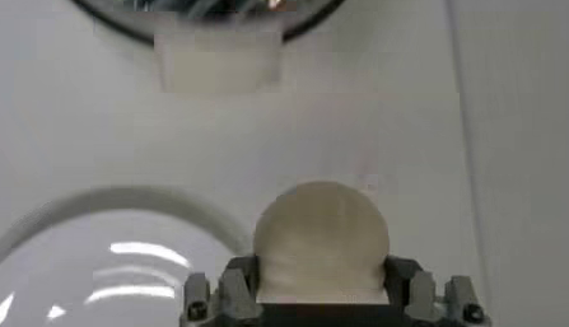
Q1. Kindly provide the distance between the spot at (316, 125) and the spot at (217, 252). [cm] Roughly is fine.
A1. 18

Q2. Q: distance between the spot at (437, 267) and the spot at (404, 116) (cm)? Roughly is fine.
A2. 19

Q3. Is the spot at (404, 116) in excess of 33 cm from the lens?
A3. Yes.

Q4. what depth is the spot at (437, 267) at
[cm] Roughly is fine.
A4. 51

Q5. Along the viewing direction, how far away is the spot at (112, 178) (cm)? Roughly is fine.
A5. 46

